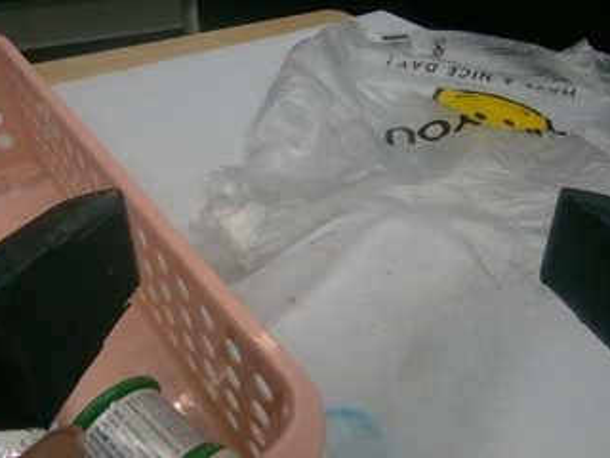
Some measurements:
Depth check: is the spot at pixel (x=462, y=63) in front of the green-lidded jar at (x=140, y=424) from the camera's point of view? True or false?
false
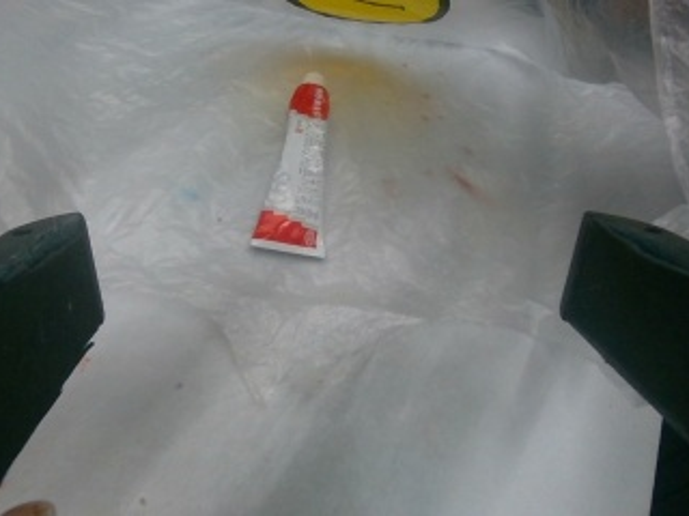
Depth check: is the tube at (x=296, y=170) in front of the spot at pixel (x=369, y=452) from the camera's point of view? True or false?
false
